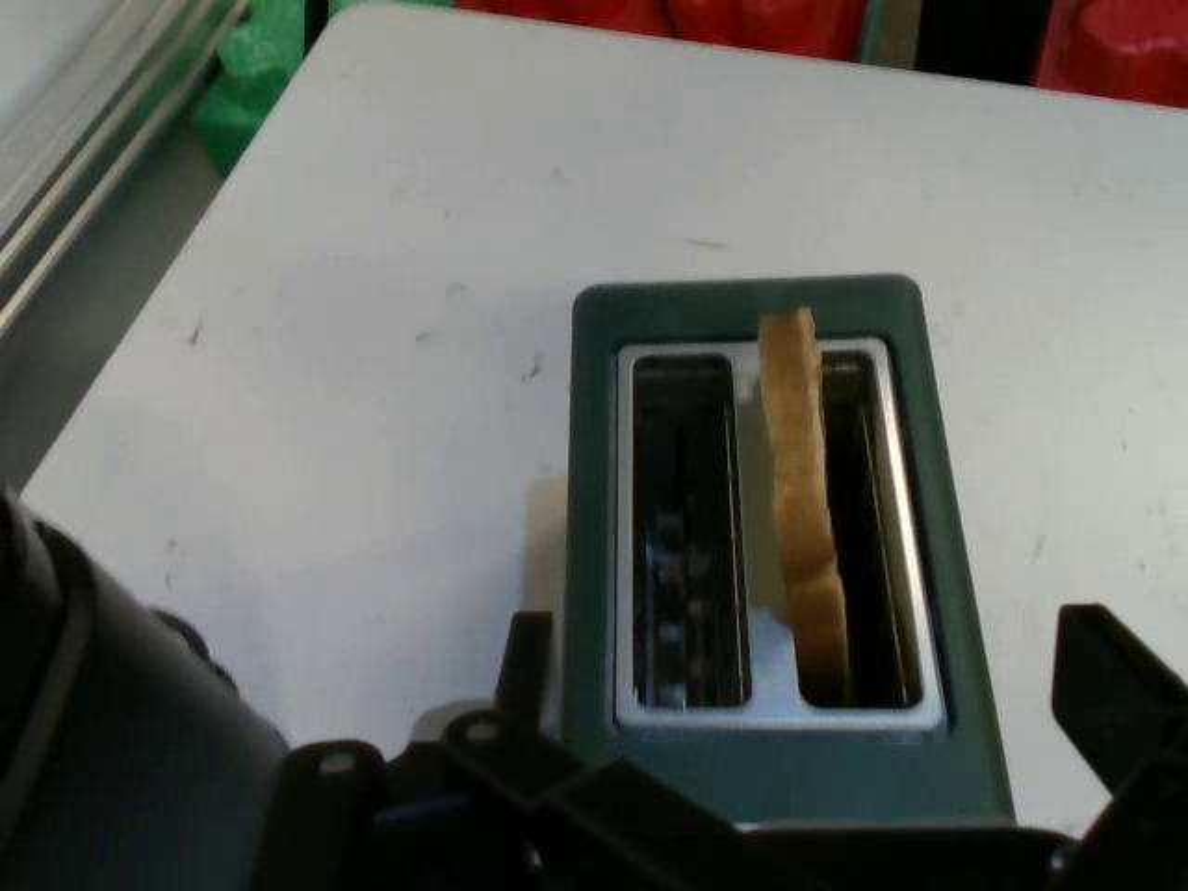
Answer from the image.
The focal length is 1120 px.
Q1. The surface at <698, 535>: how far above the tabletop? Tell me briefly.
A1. Measured up from the tabletop, the surface at <698, 535> is at 7.9 centimetres.

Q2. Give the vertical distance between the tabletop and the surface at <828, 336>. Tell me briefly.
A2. Measured up from the tabletop, the surface at <828, 336> is at 15.7 centimetres.

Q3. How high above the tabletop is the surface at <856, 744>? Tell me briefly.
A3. Relative to the tabletop, the height of the surface at <856, 744> is 16.1 centimetres.

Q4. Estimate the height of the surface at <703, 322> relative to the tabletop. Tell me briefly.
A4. Relative to the tabletop, the height of the surface at <703, 322> is 15.9 centimetres.

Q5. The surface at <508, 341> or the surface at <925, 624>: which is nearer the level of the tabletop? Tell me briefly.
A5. Of the surface at <508, 341> and the surface at <925, 624>, the surface at <508, 341> is lower.

